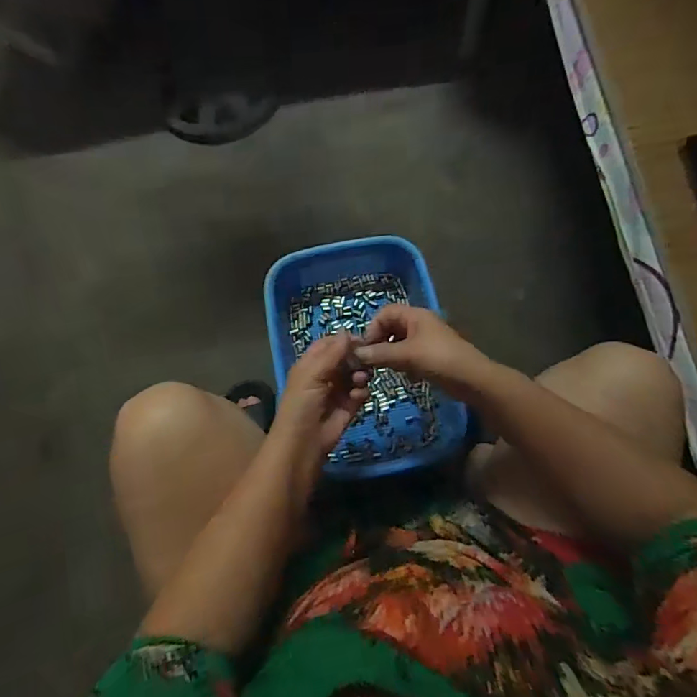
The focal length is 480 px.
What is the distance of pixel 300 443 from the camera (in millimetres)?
431

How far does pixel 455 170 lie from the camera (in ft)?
3.666

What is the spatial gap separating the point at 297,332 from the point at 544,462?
13.98 inches

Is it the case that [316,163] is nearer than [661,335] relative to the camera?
No

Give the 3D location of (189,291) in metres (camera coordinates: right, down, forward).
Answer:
(-0.390, -0.140, 1.173)

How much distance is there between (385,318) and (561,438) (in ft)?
0.629

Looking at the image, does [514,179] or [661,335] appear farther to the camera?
[514,179]

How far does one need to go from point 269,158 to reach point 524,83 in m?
0.572

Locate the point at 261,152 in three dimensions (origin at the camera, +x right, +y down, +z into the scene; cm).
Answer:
(-20.5, -46.0, 112.4)

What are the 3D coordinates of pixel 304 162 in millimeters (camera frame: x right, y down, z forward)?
(-108, -453, 1167)

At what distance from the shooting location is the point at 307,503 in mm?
434

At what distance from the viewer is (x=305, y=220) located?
121.9 centimetres

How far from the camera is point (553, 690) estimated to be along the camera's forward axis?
25.3 cm

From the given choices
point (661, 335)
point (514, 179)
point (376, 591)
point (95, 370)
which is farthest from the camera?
point (95, 370)

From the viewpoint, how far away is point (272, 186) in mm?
1166

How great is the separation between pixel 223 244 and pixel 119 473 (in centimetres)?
83.0

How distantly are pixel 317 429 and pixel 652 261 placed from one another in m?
0.426

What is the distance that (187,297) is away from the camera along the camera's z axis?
1.171 meters

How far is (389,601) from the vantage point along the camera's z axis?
1.331 ft

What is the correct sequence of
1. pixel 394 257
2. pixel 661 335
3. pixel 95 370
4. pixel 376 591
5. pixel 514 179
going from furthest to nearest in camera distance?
1. pixel 95 370
2. pixel 514 179
3. pixel 394 257
4. pixel 661 335
5. pixel 376 591

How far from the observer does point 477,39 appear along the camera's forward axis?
990 millimetres

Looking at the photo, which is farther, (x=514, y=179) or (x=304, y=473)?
(x=514, y=179)

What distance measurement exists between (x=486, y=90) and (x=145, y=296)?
0.890 m
